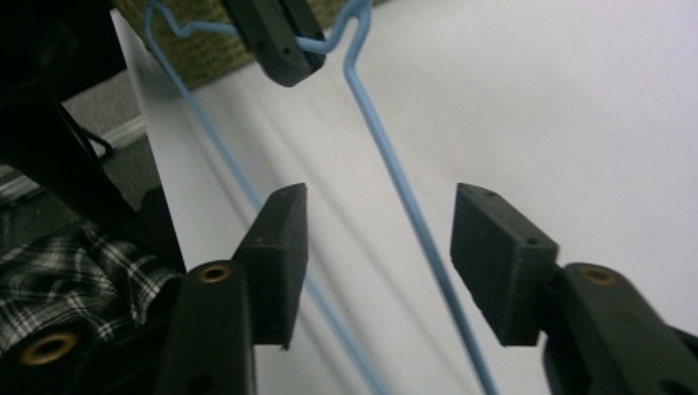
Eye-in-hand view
1. Depth estimate for the point at (22, 23), please. Tell me briefly.
Estimated at 32.2cm.
2. What depth does the camera see the point at (267, 374) at? Tell me briefly.
The depth is 22.8cm.
3. how far between the point at (547, 56) and the point at (307, 343)
Tell me briefly.
30.5cm
4. which one closer to camera, the point at (307, 343) or the point at (552, 265)? Tell me briefly.
The point at (552, 265) is the nearer one.
